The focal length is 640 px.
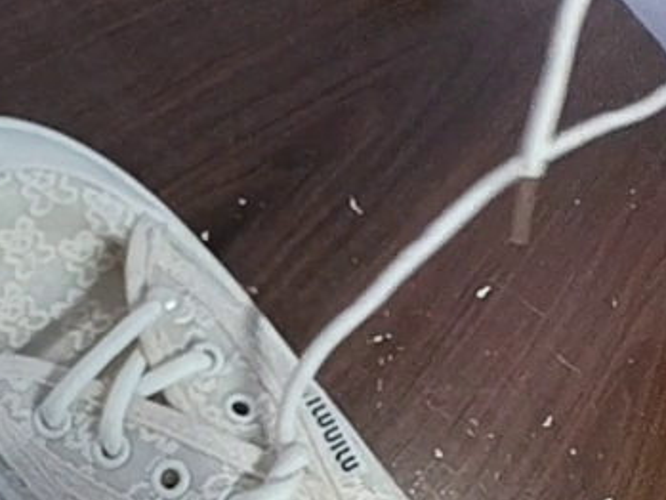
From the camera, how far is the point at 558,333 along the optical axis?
291 mm

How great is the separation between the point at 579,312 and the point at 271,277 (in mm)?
162

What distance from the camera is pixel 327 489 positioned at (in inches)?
5.71

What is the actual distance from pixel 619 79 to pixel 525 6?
0.287 ft

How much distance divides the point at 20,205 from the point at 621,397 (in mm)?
281

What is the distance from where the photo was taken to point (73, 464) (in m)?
0.13

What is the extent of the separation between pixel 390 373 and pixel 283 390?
8.7cm

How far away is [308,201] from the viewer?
253 millimetres

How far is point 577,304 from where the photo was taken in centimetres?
30.5

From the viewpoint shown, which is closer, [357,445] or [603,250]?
[357,445]

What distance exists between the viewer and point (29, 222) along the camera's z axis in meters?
0.15

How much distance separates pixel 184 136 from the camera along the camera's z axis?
0.24m

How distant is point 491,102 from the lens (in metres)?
0.34

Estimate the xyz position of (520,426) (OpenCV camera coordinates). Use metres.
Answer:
(0.080, 0.073, 0.258)

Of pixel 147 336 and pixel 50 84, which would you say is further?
pixel 50 84

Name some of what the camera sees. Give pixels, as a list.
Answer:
- lace (436, 243)

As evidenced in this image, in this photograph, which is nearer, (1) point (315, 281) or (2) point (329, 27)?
(1) point (315, 281)

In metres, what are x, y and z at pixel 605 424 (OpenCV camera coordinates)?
(0.133, 0.081, 0.284)
